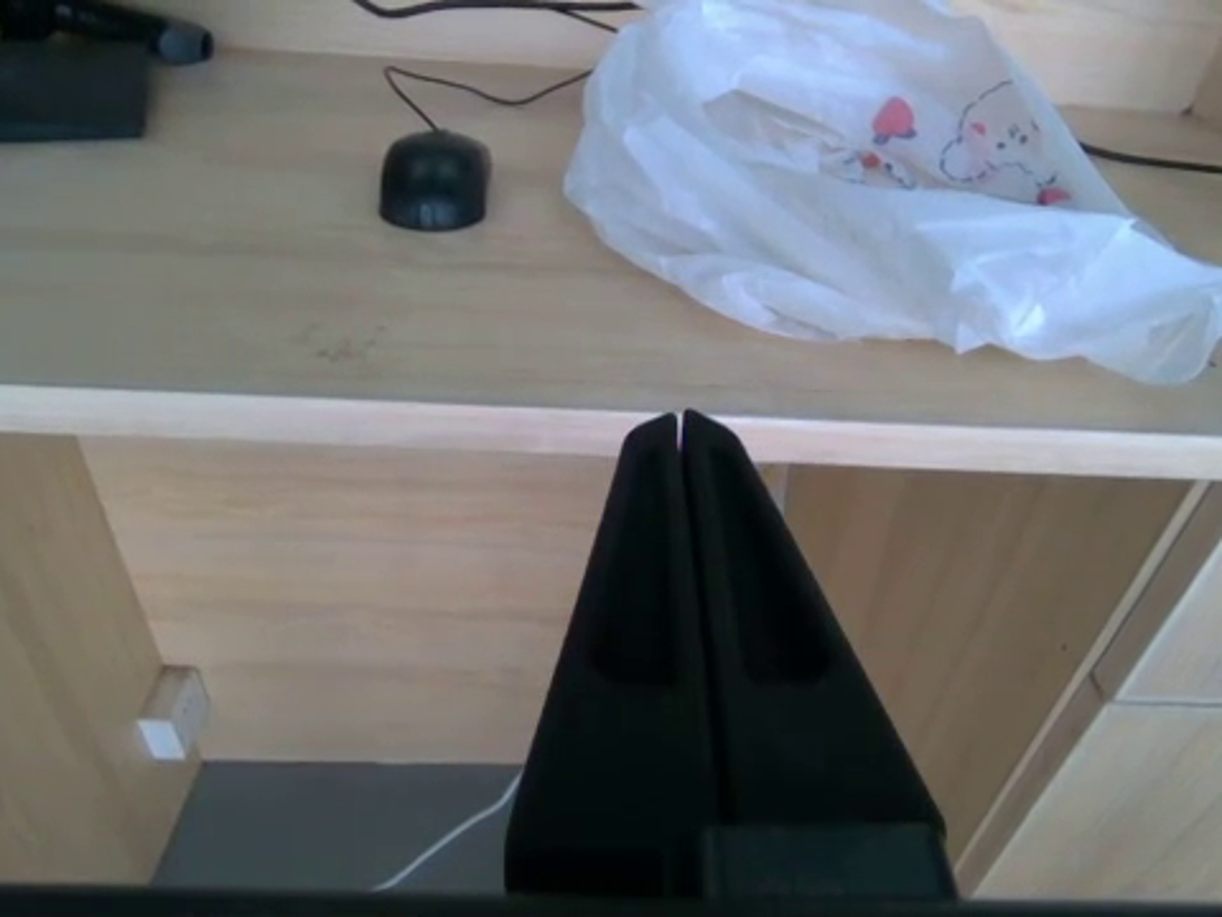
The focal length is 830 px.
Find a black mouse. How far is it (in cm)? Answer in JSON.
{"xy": [436, 164], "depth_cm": 38.6}
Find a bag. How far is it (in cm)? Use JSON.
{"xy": [821, 207], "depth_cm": 28.6}
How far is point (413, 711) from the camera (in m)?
1.105
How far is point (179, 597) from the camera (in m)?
0.974
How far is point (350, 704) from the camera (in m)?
1.093
